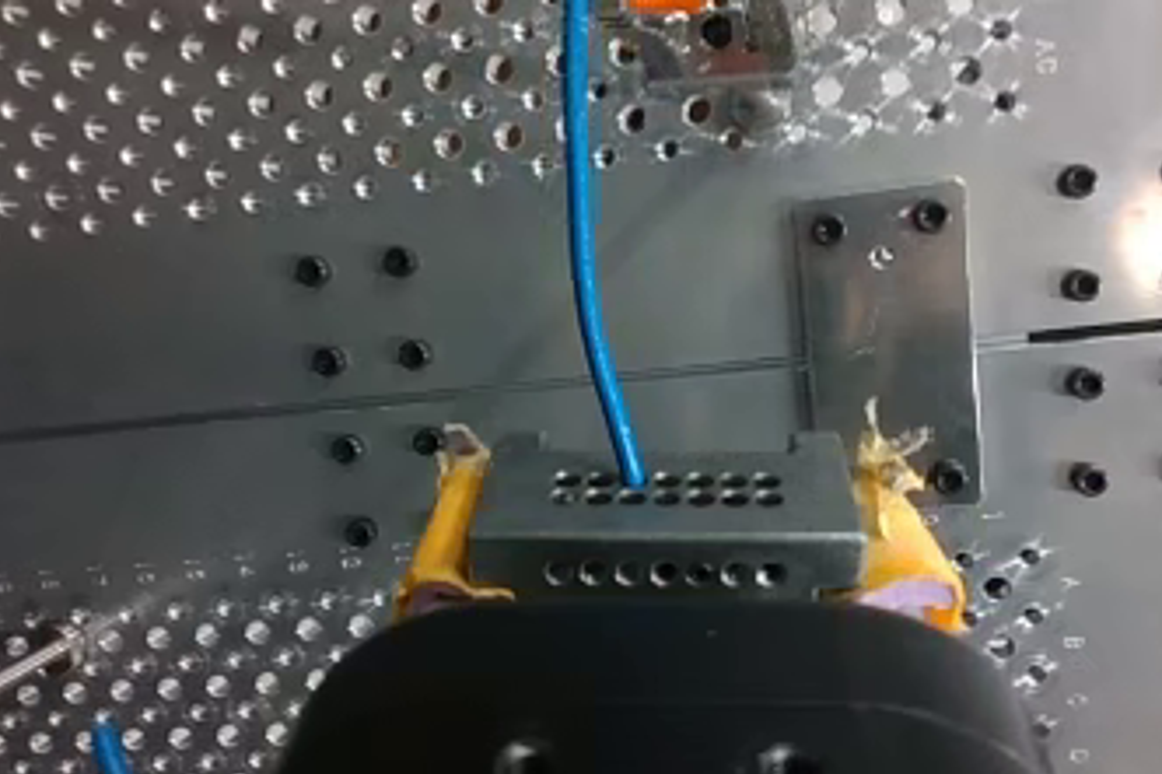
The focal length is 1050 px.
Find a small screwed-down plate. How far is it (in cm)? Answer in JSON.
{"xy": [883, 239], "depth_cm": 32.1}
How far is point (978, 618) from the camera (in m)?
0.344
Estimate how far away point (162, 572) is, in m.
0.385
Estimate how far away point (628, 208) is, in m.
0.333
